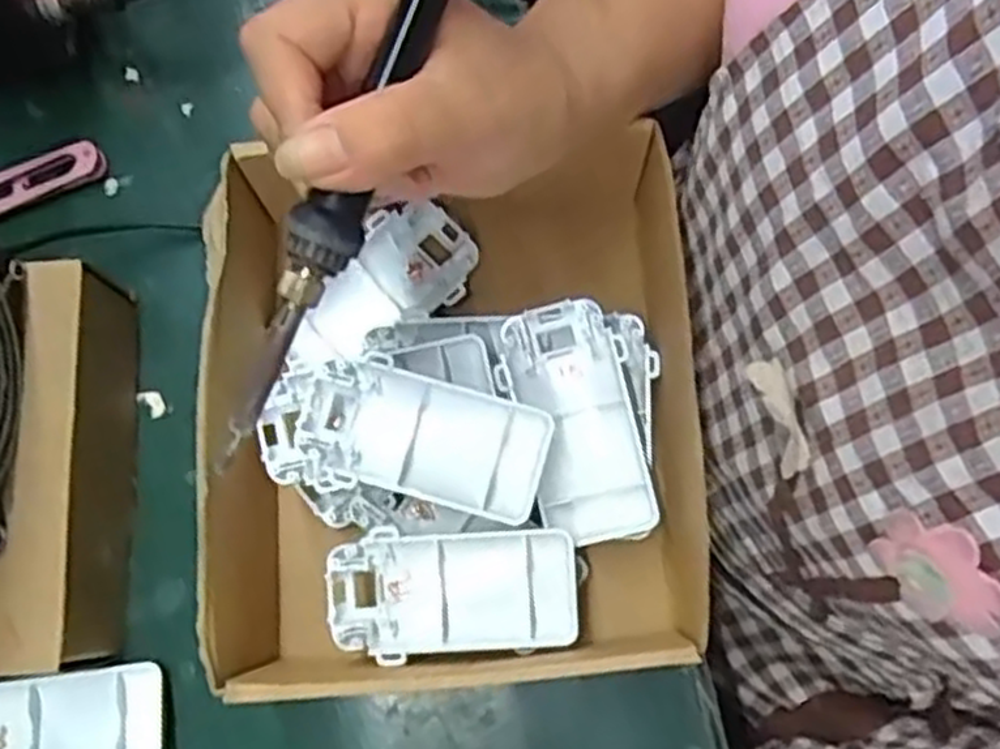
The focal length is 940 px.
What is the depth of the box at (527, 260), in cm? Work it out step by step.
Opposite edges: (259, 141), (259, 701)
True size ≈ 22.8 cm
Size in pixels = 701 - 141 = 560 px
Distance from the camera = focal length × true size / size in pixels = 940 × 22.8 / 560 = 38.3 cm
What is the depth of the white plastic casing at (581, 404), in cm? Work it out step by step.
Opposite edges: (543, 306), (613, 541)
True size ≈ 9.9 cm
Size in pixels = √((613 - 543)² + (541 - 306)²) = 245 px
Distance from the camera = focal length × true size / size in pixels = 940 × 9.9 / 245 = 38.0 cm
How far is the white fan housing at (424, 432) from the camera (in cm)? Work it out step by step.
Opposite edges: (302, 404), (543, 472)
True size ≈ 9.7 cm
Size in pixels = √((543 - 302)² + (472 - 404)²) = 250 px
Distance from the camera = focal length × true size / size in pixels = 940 × 9.7 / 250 = 36.5 cm
